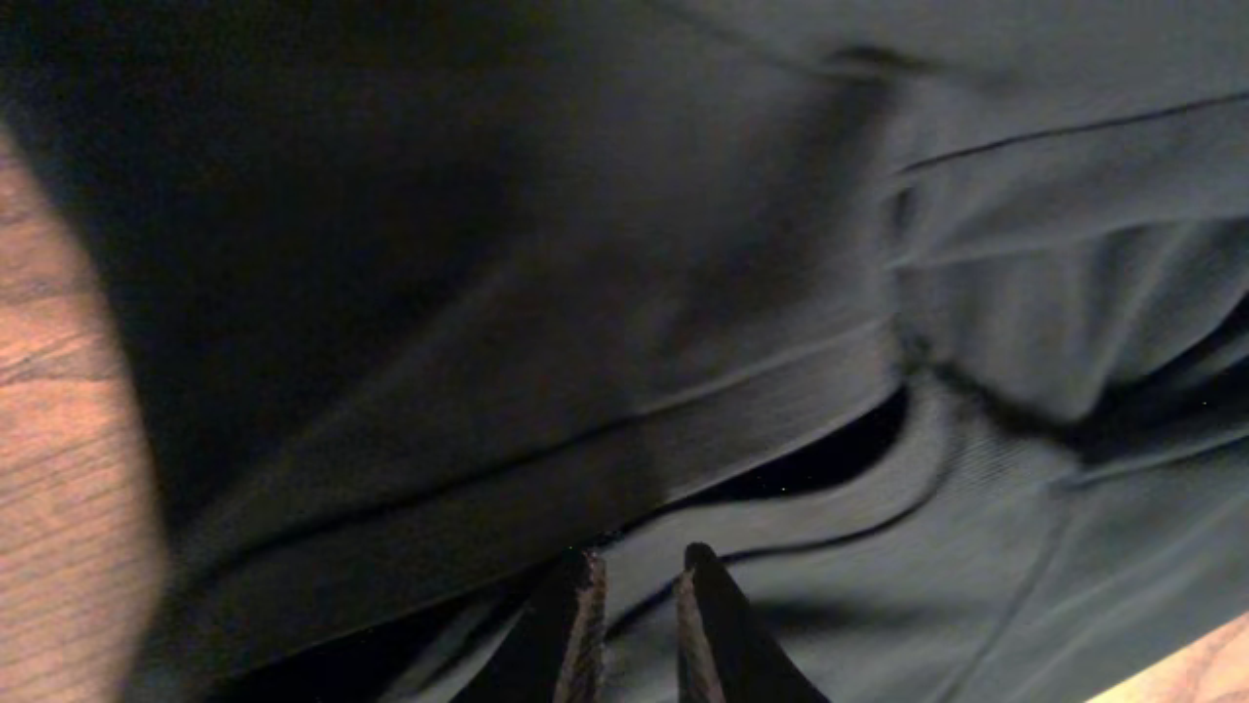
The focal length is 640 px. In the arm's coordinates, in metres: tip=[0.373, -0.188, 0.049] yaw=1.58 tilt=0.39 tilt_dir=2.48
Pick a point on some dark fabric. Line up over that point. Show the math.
Dark fabric: pixel (535, 252)
Going straight down, the gripper lands at: (563, 454)
Offset right in the image ≈ -0.007 m
Offset up in the image ≈ 0.048 m
Image right, in the arm's axes = (cos(yaw), sin(yaw)) = (cos(1.58), sin(1.58)) = (-0.009, 1.000)
Image up, in the arm's axes = (-sin(yaw), cos(yaw)) = (-1.000, -0.009)
Move = offset right × image right + offset up × image up = -0.007 × (-0.009, 1.000) + 0.048 × (-1.000, -0.009) = (-0.048, -0.007) m
Target = tip + move = (0.373, -0.188) + (-0.048, -0.007) = (0.325, -0.195) m
Length of the move = √((-0.048)² + (-0.007)²) = 0.049 m
Lined up to begin with (within 0.02 m)? 0.049 ≥ 0.02, so no
